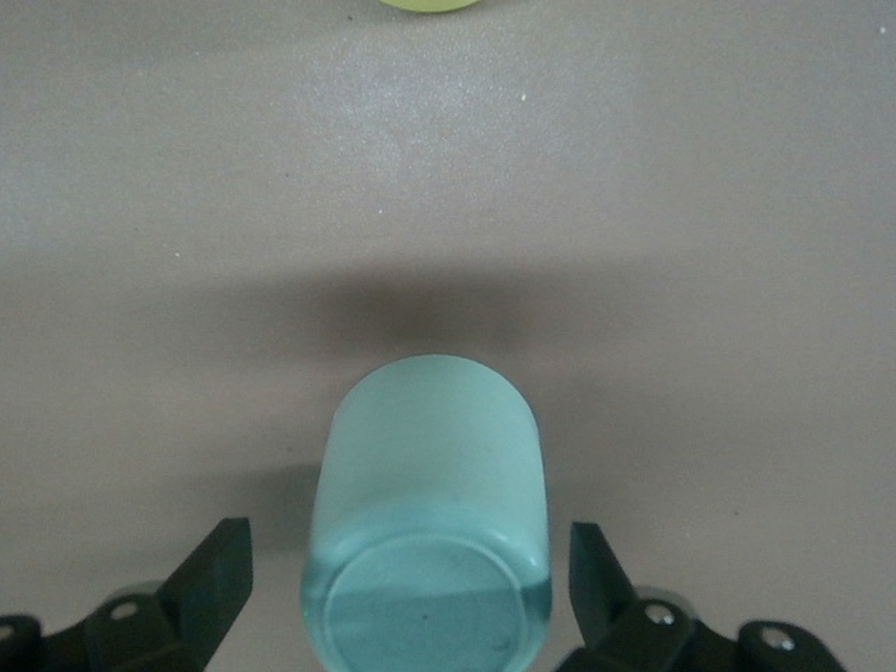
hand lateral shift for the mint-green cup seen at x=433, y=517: Right: 7 mm
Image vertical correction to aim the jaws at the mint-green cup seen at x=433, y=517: Up
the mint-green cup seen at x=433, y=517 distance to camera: 108 mm
